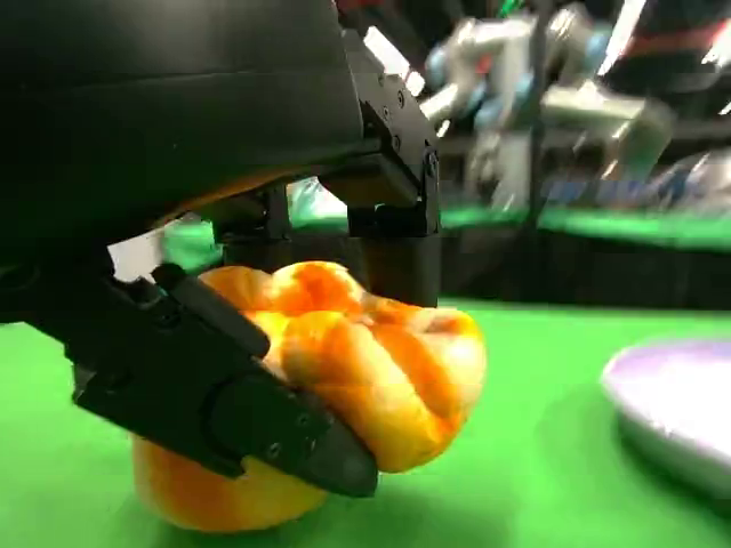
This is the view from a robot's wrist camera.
distance camera the point at [586, 335]
Around 0.361 m.
the depth at the point at [587, 240]?
Around 0.760 m.
What's the depth of the point at [577, 230] in this frame?
Around 0.766 m.
At what distance from the camera does the point at [640, 476] appear?
Around 0.155 m.
What's the distance from my viewpoint to the point at [699, 288]?
Around 0.706 m.
